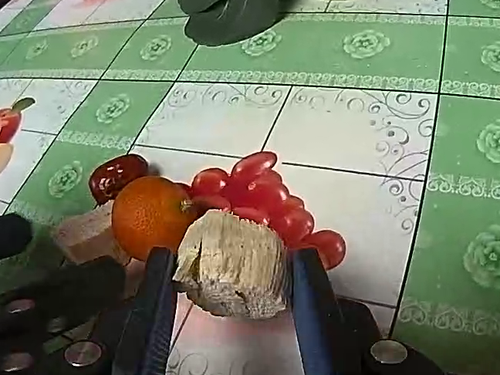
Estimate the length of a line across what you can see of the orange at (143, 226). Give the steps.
Actual size ≈ 3.0 cm
Endpoints: (128, 252), (172, 182)
Size in the image = √((172 − 128)² + (252 − 182)²) = 83 px
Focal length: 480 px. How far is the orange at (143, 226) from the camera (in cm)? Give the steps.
Depth = focal length × actual size ÷ size in the image = 480 × 3.0 ÷ 83 = 17.3 cm
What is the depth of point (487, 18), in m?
0.21
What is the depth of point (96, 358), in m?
0.08
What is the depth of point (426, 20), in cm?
22.5
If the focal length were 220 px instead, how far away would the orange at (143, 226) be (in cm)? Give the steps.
Depth = focal length × actual size ÷ size in the image = 220 × 3.0 ÷ 83 = 8.0 cm
